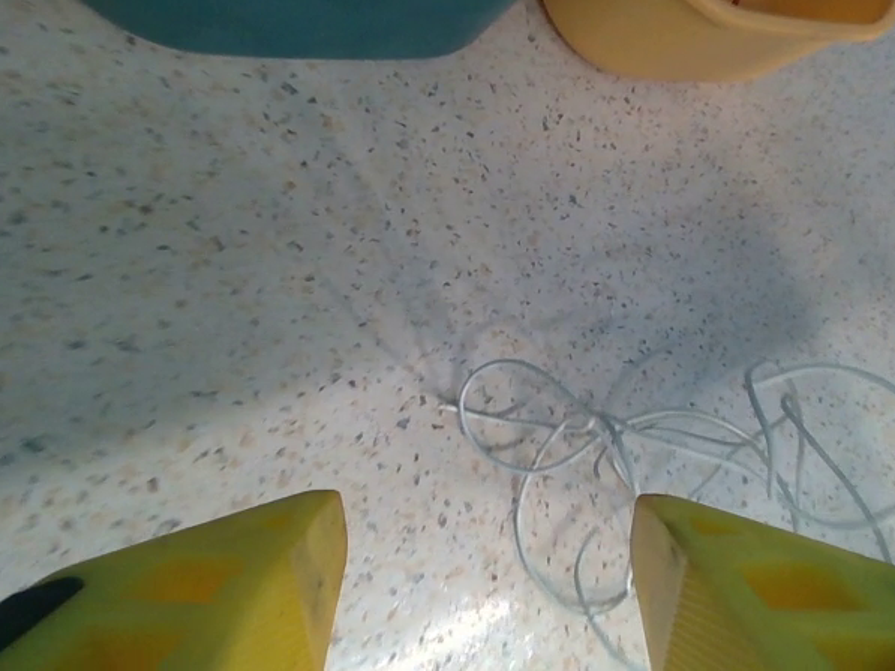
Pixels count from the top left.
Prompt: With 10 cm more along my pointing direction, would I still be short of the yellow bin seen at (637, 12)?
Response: Yes.

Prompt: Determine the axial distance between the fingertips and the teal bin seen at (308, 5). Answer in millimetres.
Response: Roughly 96 mm.

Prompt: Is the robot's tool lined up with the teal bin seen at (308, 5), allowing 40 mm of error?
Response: No.

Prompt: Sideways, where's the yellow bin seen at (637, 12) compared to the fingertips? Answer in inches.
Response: 2 in right.

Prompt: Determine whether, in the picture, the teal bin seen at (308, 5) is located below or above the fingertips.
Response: Above.

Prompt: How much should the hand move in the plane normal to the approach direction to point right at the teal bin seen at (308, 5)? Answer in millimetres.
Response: 46 mm left, 75 mm up.

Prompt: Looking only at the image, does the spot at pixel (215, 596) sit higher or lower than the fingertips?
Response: Lower.

